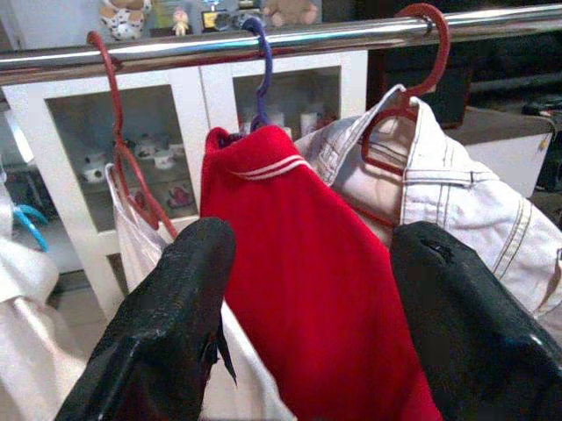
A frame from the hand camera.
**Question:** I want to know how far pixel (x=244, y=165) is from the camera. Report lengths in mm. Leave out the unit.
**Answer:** 267

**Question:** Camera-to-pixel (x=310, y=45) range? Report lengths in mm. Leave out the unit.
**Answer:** 249

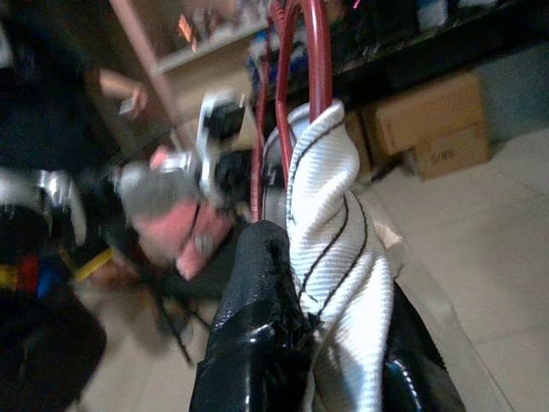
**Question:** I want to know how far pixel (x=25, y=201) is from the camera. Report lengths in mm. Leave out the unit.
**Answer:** 311

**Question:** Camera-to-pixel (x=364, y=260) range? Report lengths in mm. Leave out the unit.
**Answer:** 62

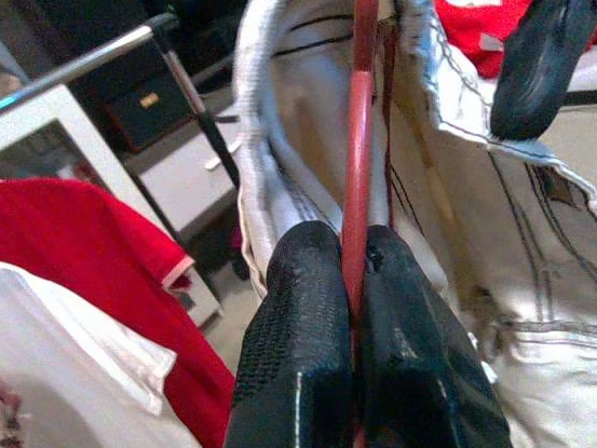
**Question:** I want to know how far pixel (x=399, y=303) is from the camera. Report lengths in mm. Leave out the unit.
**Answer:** 65

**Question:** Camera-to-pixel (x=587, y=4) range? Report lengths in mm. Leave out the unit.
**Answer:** 125

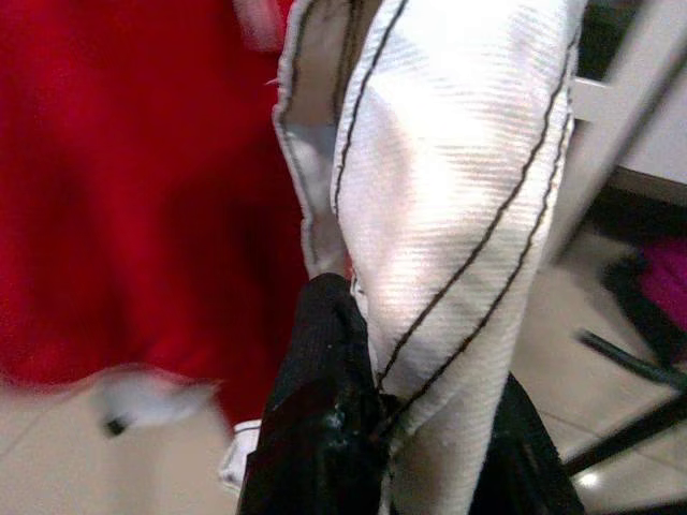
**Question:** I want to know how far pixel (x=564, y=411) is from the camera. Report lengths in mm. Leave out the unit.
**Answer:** 807

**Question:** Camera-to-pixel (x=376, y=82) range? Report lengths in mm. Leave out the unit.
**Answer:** 59

